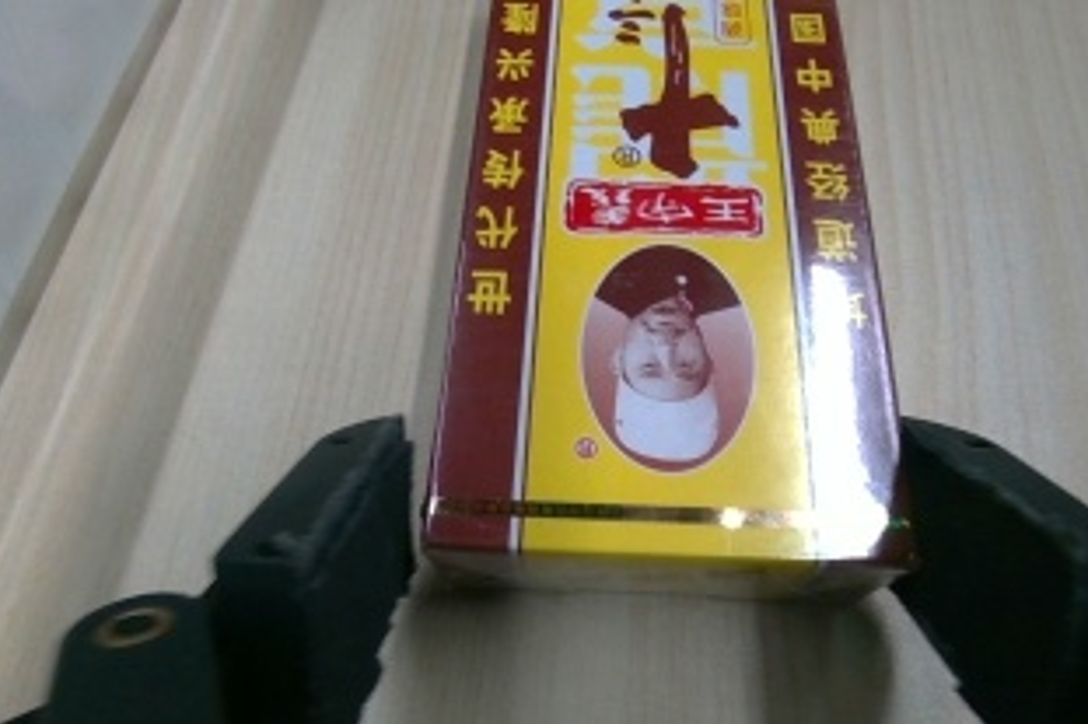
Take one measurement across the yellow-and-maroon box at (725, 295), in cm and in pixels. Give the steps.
True span ≈ 5.3 cm
Endpoints: (456, 295), (879, 295)
Apparent span = 879 − 456 = 423 px
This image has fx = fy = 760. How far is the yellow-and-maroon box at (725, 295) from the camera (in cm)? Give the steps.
Depth = focal length × true span ÷ apparent span = 760 × 5.3 ÷ 423 = 9.5 cm
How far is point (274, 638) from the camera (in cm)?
6.4
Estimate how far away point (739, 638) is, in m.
0.110
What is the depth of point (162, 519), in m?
0.115
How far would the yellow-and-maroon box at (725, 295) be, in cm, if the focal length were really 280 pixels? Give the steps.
Depth = focal length × true span ÷ apparent span = 280 × 5.3 ÷ 423 = 3.5 cm
